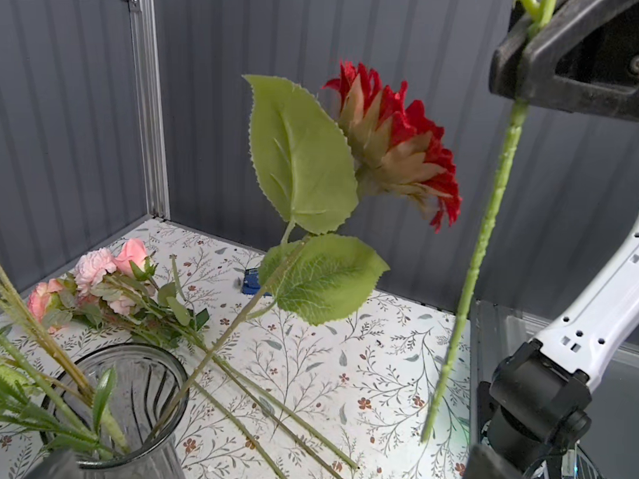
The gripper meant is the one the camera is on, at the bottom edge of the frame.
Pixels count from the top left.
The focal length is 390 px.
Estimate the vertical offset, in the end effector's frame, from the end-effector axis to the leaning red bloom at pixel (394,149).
Move the gripper 1.5 inches up.
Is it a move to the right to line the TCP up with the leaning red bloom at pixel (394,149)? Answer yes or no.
Yes
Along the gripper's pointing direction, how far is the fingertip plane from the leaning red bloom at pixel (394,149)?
5.2 inches in the pointing direction.
